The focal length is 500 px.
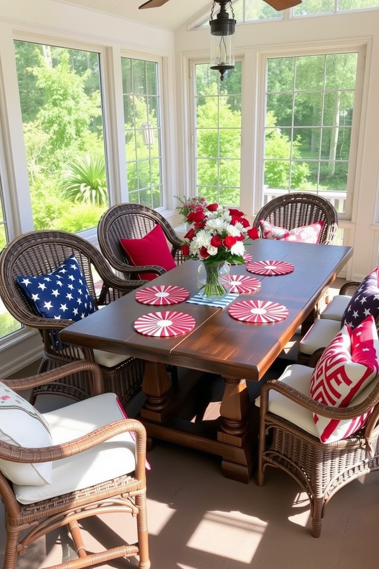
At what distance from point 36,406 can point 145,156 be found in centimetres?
288

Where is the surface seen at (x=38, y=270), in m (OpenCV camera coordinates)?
(-0.90, -0.09, 2.97)

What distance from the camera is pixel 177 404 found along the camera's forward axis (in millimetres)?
2758

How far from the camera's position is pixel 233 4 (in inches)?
186

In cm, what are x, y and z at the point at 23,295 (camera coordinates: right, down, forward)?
(-91, 6, 272)

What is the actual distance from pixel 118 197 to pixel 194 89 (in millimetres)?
1577

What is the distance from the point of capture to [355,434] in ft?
6.61

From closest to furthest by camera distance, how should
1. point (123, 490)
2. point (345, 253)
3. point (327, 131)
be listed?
point (123, 490) < point (345, 253) < point (327, 131)

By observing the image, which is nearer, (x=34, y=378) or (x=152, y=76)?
(x=34, y=378)

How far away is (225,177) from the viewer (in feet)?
17.6

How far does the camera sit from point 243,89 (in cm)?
493

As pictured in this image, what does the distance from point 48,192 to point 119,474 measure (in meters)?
2.61

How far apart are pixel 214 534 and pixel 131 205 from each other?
2560 millimetres

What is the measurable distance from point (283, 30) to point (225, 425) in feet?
12.6

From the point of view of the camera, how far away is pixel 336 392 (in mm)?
1896

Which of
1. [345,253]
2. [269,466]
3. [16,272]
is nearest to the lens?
[269,466]

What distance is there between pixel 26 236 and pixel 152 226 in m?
1.30

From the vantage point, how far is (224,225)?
7.81 feet

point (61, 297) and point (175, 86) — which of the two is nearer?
point (61, 297)

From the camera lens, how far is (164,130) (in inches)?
206

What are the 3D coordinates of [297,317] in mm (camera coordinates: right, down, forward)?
(509, 155, 2346)

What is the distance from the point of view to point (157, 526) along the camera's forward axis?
82.9 inches

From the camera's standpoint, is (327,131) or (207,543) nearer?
(207,543)
